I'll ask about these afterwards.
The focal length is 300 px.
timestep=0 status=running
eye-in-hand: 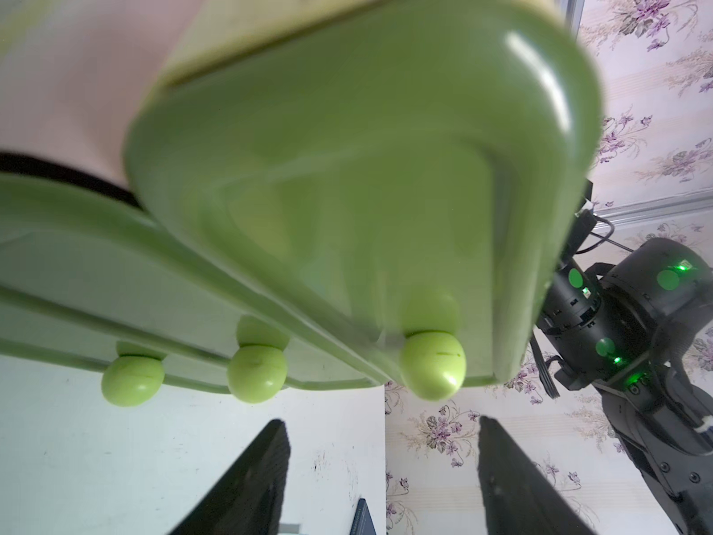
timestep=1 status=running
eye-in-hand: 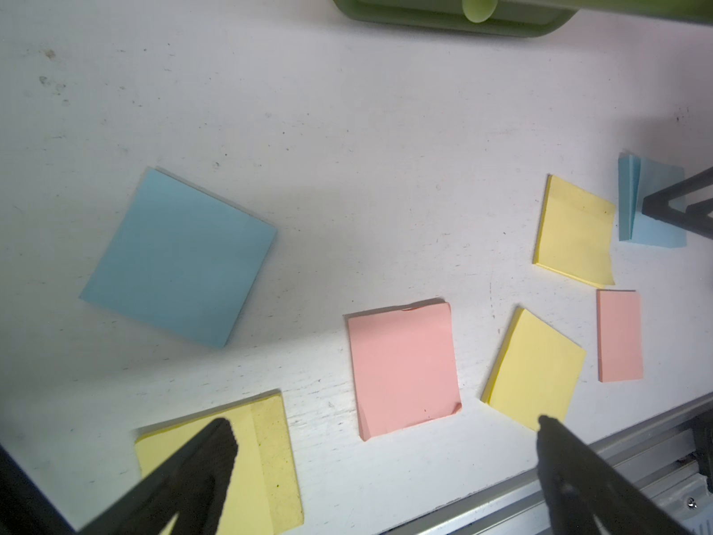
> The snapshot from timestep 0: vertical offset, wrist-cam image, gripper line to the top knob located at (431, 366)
Up 1.6 cm
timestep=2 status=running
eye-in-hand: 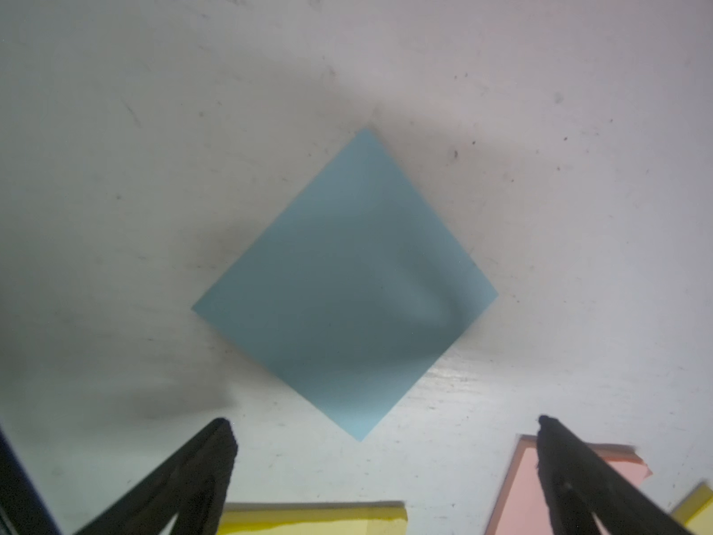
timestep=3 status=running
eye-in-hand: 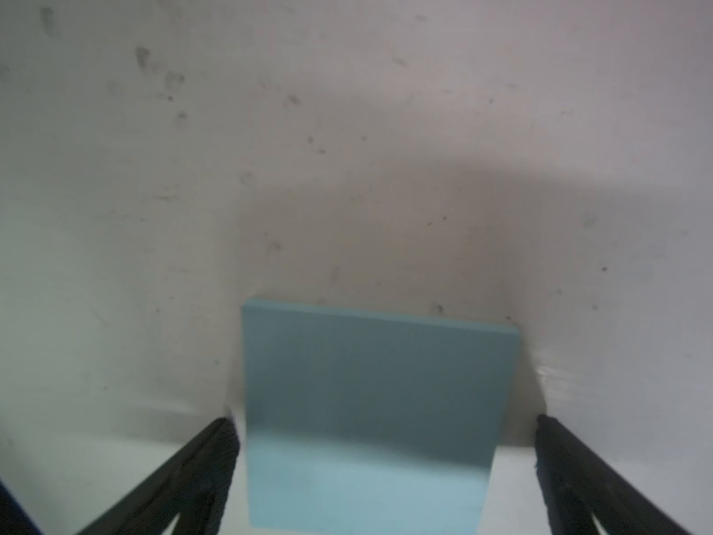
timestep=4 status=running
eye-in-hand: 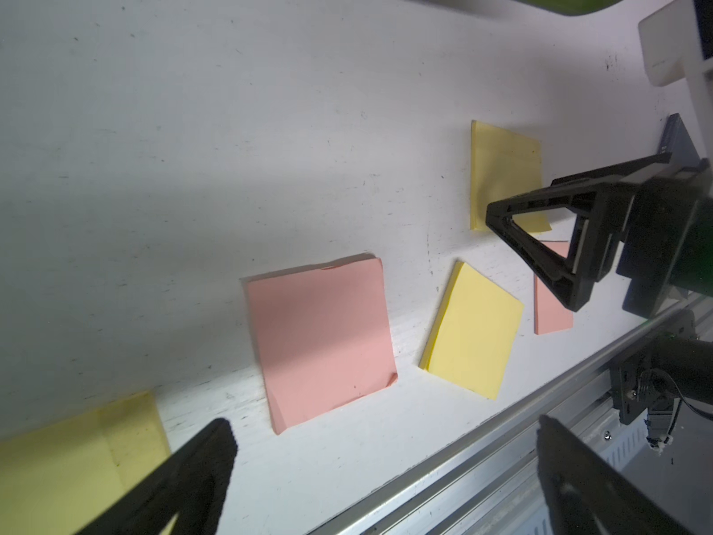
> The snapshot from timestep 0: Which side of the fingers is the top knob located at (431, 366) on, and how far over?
Right 1.3 cm
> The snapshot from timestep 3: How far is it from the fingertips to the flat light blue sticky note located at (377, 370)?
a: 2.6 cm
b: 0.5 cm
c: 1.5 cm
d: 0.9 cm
a
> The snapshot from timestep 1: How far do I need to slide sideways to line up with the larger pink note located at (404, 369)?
Right 0.9 cm
